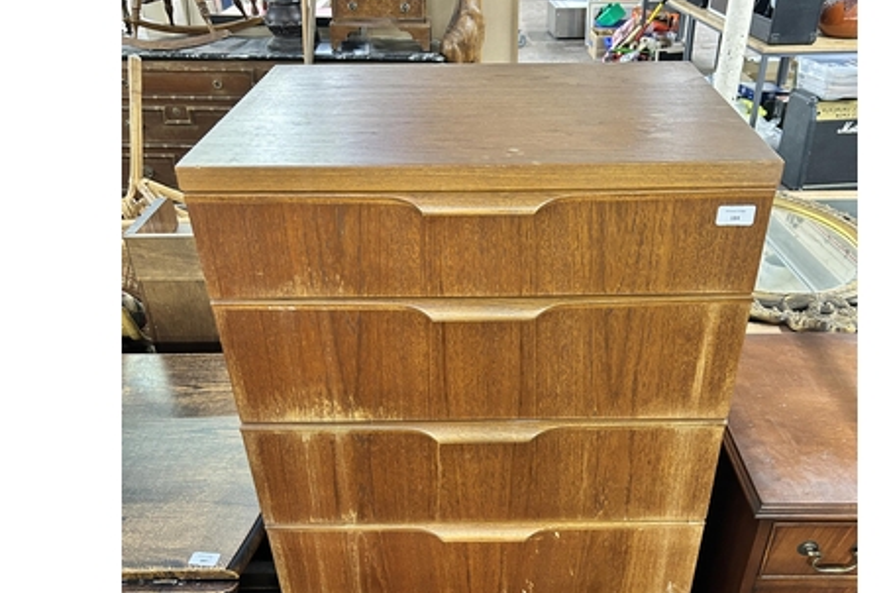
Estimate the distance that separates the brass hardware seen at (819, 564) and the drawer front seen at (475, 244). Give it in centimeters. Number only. 66
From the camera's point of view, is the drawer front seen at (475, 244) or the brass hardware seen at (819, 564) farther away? brass hardware
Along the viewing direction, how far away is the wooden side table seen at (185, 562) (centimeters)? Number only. 136
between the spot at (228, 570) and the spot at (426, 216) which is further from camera spot at (228, 570)
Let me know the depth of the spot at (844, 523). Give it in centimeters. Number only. 126
